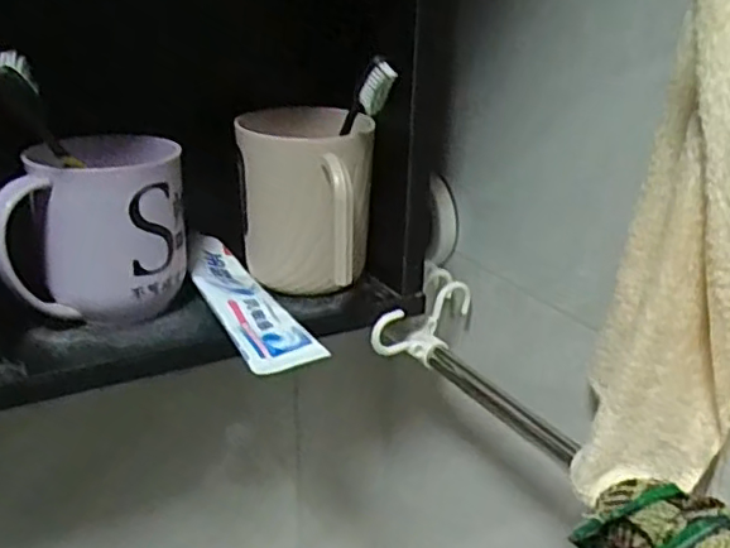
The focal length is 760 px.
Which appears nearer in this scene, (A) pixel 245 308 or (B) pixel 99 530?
(A) pixel 245 308

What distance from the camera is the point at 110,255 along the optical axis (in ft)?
1.362

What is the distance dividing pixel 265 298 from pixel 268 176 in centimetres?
7.3

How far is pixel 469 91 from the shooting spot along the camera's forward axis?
1.691ft

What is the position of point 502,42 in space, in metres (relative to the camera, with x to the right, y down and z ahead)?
(0.086, -0.145, 0.477)

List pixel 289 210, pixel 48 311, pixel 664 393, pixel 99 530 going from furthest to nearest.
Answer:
1. pixel 99 530
2. pixel 289 210
3. pixel 48 311
4. pixel 664 393

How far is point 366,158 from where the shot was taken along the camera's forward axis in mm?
460

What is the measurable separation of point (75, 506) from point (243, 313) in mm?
275

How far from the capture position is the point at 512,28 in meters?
0.466

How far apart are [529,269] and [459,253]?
65 mm

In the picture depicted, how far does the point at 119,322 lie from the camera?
431mm

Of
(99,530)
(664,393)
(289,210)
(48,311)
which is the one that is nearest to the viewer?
(664,393)

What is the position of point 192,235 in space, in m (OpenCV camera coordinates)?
(-0.112, -0.025, 0.496)

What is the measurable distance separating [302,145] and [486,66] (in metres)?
0.143

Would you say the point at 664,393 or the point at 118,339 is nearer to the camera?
the point at 664,393

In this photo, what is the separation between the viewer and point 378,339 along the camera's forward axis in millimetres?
484

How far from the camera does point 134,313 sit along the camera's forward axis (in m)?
0.430

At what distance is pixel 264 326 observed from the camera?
0.436 metres

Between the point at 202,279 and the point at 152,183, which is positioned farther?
the point at 202,279

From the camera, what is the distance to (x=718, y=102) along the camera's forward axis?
29.4cm

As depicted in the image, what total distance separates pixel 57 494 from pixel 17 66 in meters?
0.362

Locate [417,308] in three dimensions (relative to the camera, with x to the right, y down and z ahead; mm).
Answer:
(34, 22, 494)

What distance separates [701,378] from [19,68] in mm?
340
